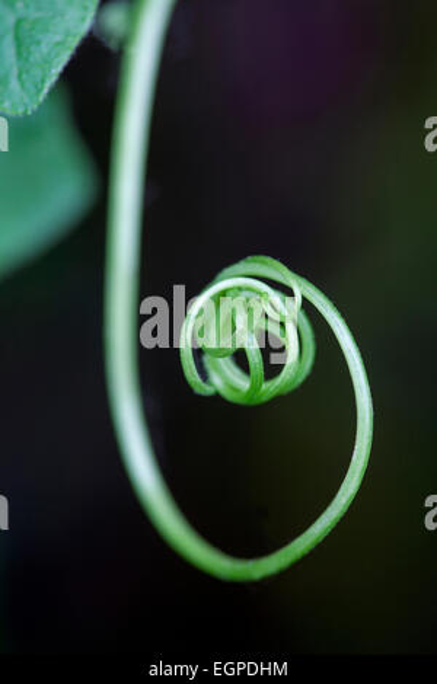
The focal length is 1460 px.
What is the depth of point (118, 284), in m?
0.151
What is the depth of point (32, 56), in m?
0.121
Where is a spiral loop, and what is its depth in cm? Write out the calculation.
Location: (246, 332)
Edges: (226, 398), (271, 259)
Span in the image = sqrt((271 - 226)^2 + (398 - 259)^2) = 146 px
Real span ≈ 1.2 cm
Distance = focal length * real span / span in the image = 1460 * 1.2 / 146 = 12.0 cm
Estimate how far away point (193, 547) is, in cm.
14.3
